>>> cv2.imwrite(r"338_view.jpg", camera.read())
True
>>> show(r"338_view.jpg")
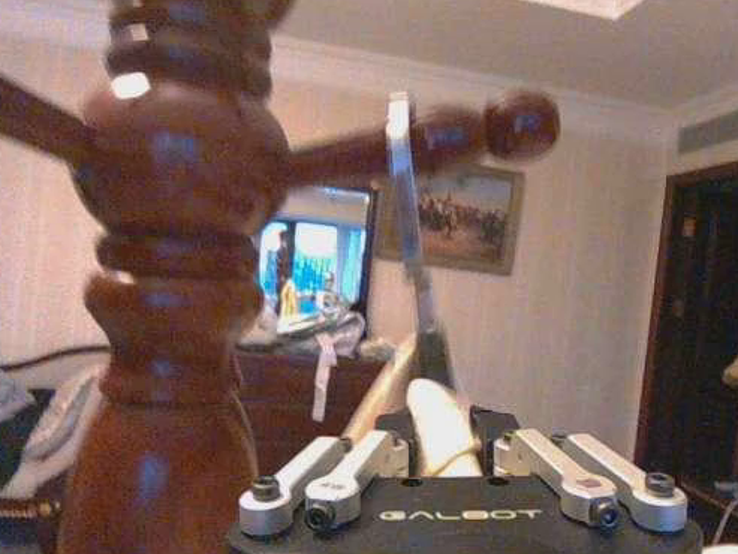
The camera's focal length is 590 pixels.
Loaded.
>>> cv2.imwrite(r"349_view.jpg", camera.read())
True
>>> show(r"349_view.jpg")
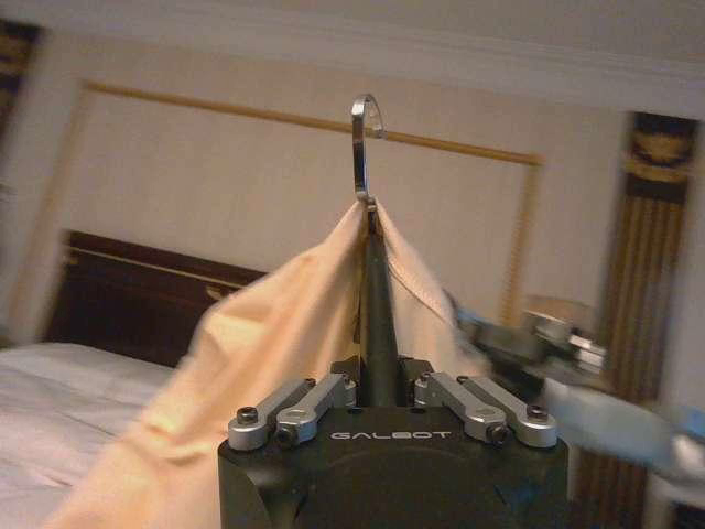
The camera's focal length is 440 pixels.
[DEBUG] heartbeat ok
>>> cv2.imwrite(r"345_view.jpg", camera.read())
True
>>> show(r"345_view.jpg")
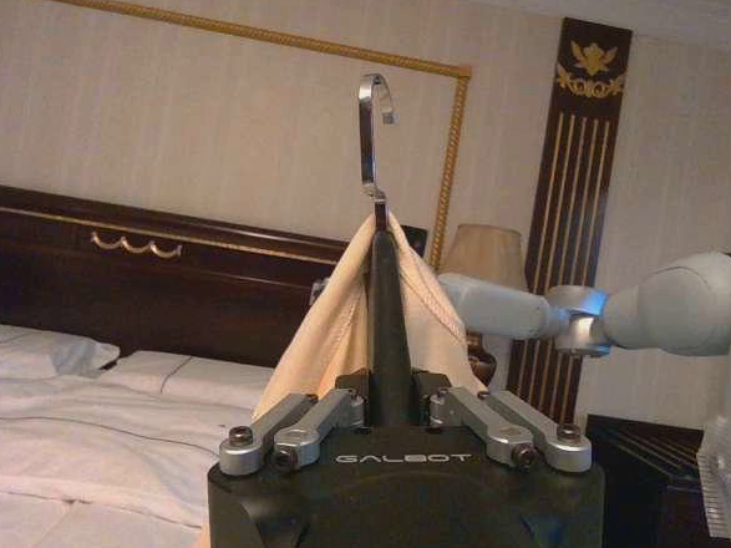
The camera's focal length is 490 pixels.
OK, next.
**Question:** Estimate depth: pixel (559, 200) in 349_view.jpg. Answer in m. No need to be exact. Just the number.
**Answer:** 2.0

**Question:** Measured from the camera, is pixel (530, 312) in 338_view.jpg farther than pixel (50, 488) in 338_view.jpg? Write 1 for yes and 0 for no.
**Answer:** 1

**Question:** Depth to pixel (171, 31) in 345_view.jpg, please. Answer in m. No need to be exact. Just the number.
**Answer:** 2.0

